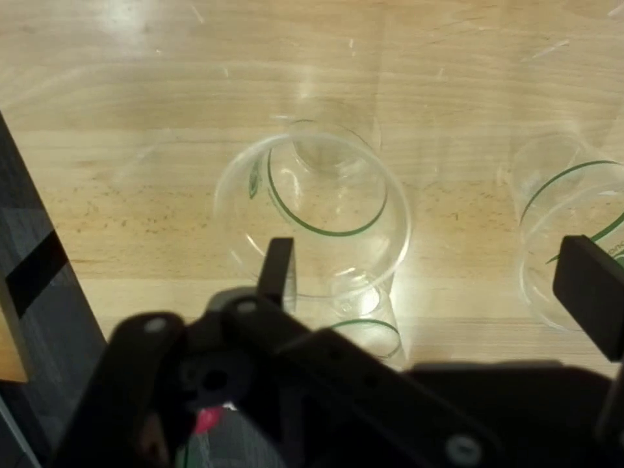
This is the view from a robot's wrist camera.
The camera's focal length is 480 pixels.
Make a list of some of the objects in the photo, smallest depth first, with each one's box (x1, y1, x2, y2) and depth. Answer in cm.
clear plastic cup: [214, 130, 411, 299], 34.7 cm
clear plastic cup: [326, 287, 406, 369], 40.1 cm

